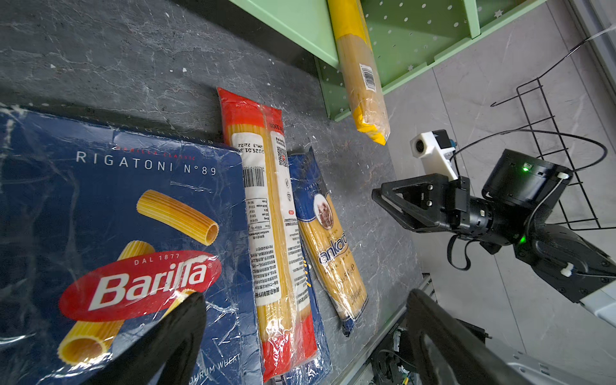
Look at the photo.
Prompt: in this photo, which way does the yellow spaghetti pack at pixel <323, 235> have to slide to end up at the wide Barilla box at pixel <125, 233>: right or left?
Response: left

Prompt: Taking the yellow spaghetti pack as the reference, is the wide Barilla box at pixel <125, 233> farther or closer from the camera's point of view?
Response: closer

